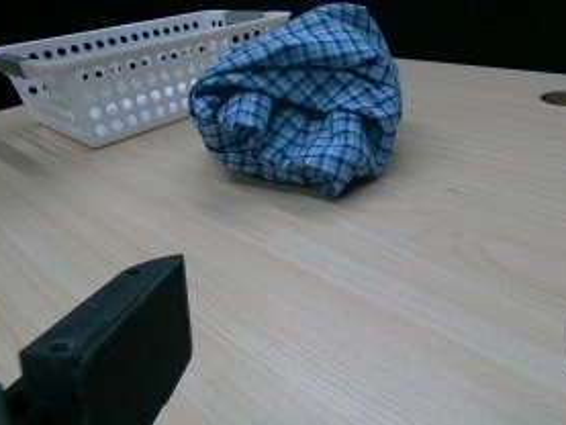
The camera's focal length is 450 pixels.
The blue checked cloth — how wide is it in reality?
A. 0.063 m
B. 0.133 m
B.
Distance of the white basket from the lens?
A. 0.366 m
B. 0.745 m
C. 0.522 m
A.
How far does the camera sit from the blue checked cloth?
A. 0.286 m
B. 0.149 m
A.
